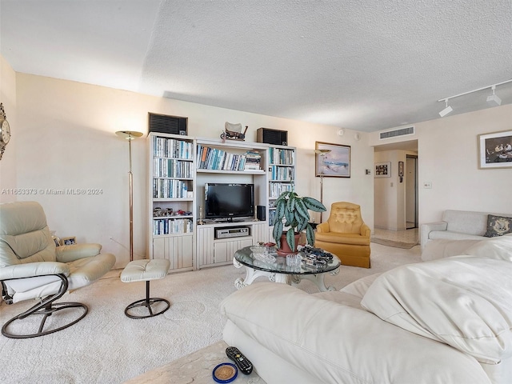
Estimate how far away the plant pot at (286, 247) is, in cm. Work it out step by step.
Edges: (278, 254), (300, 234)
Real span parallel to the image plane ≈ 29.8 cm
Span in pixels = √((300 - 278)² + (254 - 234)²) = 30 px
Focal length ≈ 250 px
Depth = focal length × real span / span in pixels = 250 × 29.8 / 30 = 248.3 cm
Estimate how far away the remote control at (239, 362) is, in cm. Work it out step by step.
Edges: (226, 347), (251, 373)
Real span parallel to the image plane ≈ 12.2 cm
Span in pixels = √((251 - 226)² + (373 - 347)²) = 36 px
Depth = focal length × real span / span in pixels = 250 × 12.2 / 36 = 84.7 cm
